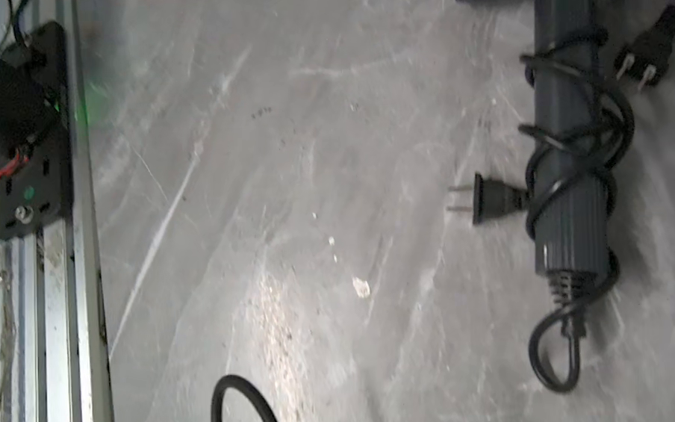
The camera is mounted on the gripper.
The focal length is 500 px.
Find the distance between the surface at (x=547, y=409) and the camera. approx. 25.2cm
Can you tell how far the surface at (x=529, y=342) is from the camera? approx. 25.0cm
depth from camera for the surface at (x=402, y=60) approx. 35.2cm
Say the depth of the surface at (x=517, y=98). approx. 31.4cm
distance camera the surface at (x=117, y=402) approx. 33.9cm
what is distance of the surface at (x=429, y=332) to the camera approx. 28.4cm
